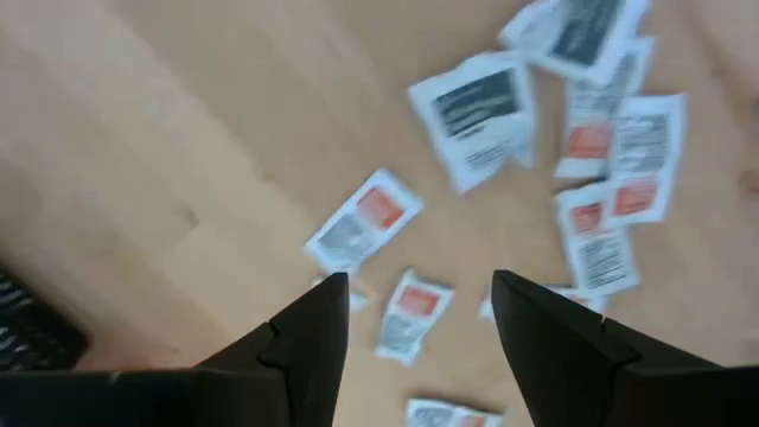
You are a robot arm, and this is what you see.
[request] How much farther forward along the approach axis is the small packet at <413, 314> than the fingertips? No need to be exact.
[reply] 9 centimetres
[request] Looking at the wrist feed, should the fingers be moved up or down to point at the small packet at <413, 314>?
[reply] down
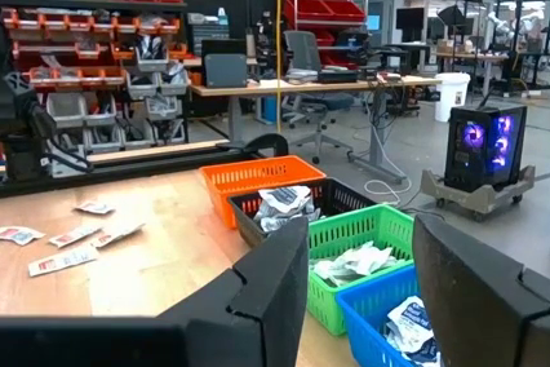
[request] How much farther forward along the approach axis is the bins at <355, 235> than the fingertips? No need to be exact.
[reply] 31 centimetres
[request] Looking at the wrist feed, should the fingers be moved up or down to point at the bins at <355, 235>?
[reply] down
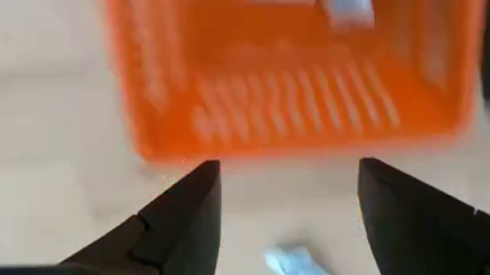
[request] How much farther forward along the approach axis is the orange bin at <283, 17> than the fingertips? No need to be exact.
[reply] 8 centimetres
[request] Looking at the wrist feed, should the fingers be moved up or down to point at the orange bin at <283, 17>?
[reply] up
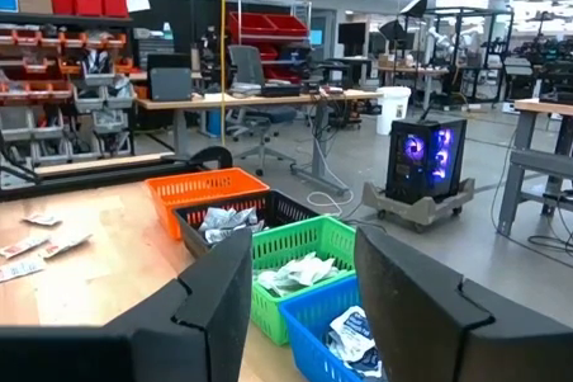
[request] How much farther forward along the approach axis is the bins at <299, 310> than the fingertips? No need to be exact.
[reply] 17 centimetres
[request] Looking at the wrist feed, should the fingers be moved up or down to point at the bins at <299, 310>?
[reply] down
